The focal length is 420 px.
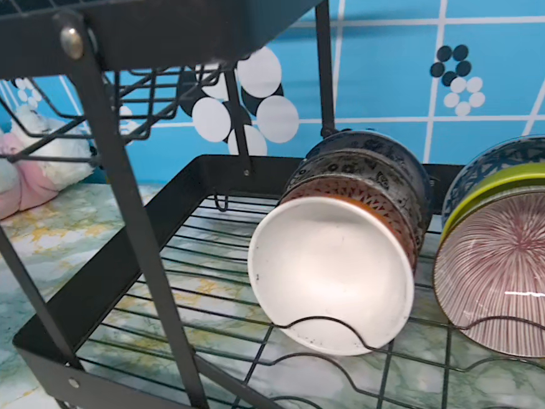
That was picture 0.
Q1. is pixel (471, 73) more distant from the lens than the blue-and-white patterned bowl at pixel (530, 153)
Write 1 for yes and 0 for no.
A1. 1

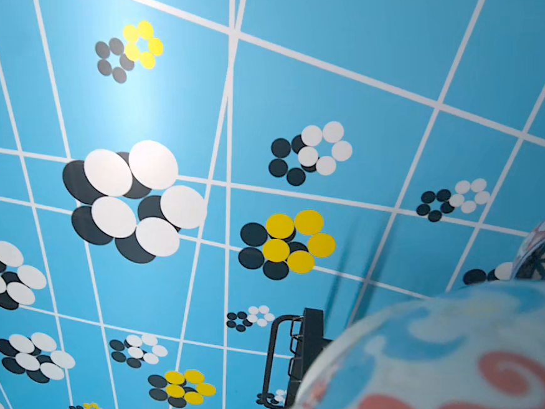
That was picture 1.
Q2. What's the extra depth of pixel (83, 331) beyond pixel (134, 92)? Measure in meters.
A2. 0.180

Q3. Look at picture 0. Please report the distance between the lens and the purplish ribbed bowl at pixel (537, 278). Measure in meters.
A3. 0.299

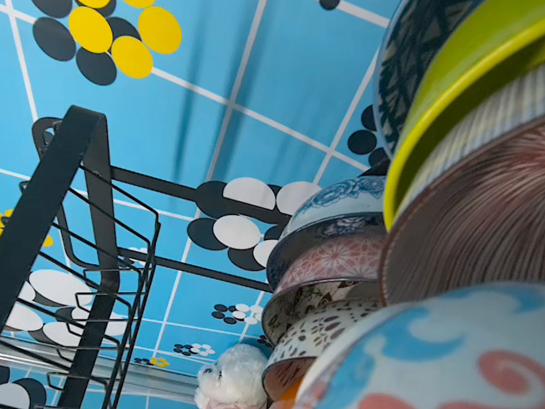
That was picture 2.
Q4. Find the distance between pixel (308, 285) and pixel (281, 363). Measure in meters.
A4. 0.034

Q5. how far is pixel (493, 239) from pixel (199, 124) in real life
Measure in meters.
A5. 0.286

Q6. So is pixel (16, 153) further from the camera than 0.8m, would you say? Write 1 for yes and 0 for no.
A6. 0

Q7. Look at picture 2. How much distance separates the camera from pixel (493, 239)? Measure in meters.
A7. 0.142

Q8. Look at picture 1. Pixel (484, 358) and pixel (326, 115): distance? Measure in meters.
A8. 0.363

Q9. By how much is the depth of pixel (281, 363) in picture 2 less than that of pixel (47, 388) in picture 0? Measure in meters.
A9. 0.105

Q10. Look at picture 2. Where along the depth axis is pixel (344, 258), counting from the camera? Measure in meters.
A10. 0.182

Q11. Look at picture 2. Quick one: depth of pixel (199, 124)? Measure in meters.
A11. 0.380

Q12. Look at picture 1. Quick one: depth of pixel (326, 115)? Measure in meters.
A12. 0.417

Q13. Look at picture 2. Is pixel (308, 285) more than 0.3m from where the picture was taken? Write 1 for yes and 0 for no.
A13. 0

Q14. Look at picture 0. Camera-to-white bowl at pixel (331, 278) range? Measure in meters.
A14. 0.331

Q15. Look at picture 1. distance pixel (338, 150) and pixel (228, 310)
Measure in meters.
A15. 0.253

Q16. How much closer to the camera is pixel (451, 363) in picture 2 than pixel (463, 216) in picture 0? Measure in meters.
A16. 0.216

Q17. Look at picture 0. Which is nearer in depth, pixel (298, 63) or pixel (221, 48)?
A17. pixel (221, 48)

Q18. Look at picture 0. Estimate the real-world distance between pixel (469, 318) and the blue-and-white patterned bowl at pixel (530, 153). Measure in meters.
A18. 0.114

